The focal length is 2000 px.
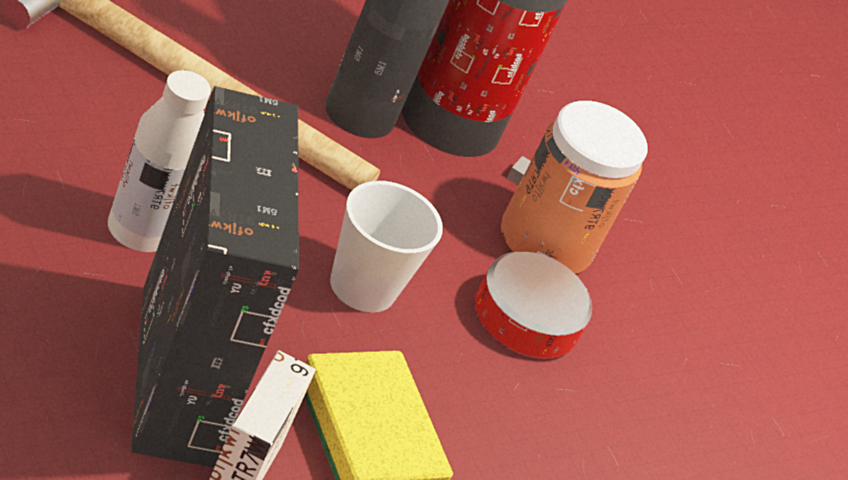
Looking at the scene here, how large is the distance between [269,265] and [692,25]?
2.697 ft

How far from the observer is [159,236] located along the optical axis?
1.434 meters

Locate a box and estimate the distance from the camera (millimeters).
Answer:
(218, 277), 1197 millimeters

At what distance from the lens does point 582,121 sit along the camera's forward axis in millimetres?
1520

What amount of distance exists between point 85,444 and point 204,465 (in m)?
0.079

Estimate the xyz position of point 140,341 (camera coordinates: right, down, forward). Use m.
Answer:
(-0.194, 0.070, 1.370)

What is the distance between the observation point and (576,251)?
5.093 feet

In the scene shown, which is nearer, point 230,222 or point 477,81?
point 230,222

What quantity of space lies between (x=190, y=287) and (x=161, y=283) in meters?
0.127

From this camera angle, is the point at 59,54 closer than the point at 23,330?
No

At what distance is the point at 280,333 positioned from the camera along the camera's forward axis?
1.428 metres

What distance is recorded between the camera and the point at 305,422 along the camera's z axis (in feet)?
4.511

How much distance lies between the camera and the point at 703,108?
1.811 meters

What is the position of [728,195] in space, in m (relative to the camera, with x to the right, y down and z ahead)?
(0.263, -0.038, 1.728)

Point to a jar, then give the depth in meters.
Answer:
(575, 184), 1.507 meters

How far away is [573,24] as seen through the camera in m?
1.837

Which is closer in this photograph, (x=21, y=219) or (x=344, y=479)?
(x=344, y=479)

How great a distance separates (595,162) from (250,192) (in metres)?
0.355

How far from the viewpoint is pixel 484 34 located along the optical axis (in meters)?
1.560
